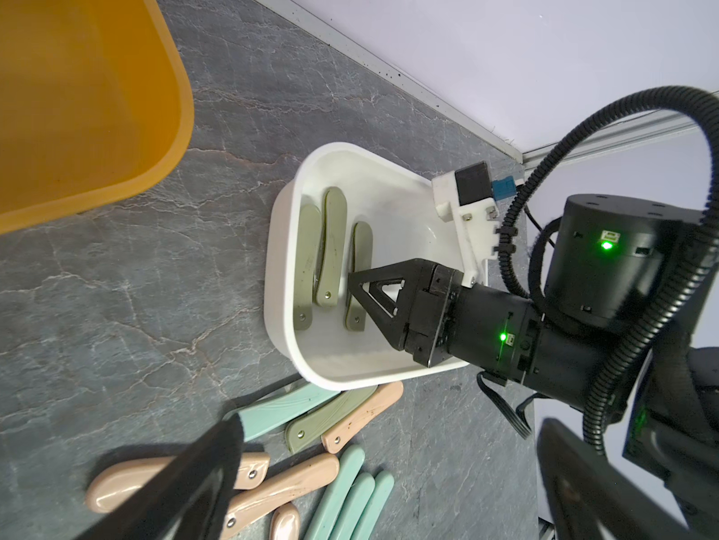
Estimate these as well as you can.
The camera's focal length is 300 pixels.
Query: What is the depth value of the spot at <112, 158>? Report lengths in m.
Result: ~0.19 m
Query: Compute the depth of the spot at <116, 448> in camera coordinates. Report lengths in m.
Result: ~0.19 m
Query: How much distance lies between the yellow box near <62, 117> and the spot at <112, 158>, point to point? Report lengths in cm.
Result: ~3 cm
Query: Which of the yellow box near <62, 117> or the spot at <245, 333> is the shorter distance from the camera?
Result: the yellow box near <62, 117>
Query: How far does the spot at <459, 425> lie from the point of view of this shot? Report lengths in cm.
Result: ~40 cm
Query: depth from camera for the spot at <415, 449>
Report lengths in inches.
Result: ~14 in
